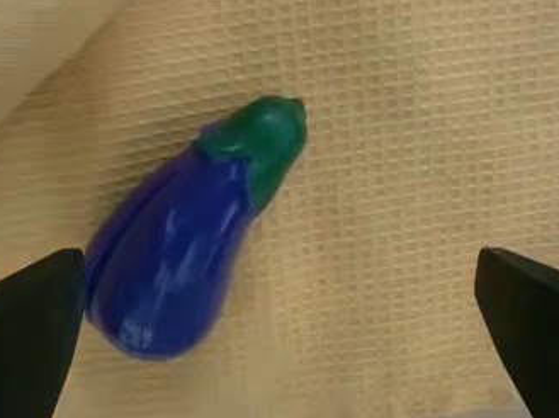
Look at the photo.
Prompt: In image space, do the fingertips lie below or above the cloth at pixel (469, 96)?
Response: The fingertips appear below the cloth at pixel (469, 96) in the camera image.

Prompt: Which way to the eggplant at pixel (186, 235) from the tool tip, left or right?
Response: Confirmed: left.

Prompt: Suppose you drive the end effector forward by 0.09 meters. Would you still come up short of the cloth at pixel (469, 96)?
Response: No.

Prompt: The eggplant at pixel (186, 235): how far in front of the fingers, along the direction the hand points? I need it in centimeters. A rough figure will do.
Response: 2 centimeters ahead.

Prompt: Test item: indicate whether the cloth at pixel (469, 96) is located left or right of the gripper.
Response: From what I can see, right.

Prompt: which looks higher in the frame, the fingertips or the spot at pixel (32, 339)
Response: The fingertips are higher in the frame.

